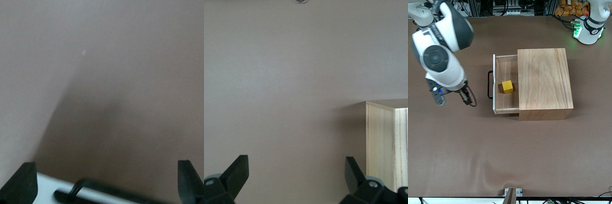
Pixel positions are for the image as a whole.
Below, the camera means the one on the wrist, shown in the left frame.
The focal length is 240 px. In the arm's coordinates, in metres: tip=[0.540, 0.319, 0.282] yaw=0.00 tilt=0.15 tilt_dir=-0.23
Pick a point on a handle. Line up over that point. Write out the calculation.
Handle: pixel (116, 200)
Where the gripper would land: (93, 87)
Error right in the picture: about 0.022 m
Error up in the picture: about -0.124 m
Picture right, in the arm's axes = (cos(yaw), sin(yaw)) = (cos(0.00), sin(0.00)) = (1.000, 0.000)
Picture up, in the arm's axes = (-sin(yaw), cos(yaw)) = (0.000, 1.000)
Move = error right * picture right + error up * picture up = 0.022 * (1.000, 0.000) + (-0.124) * (0.000, 1.000) = (0.022, -0.124) m
Target = tip + move = (0.540, 0.319) + (0.022, -0.124) = (0.562, 0.195) m
Distance to move = sqrt(0.022^2 + (-0.124)^2) = 0.126 m
Lined up before the move (within 0.02 m)? 0.126 >= 0.02, so no
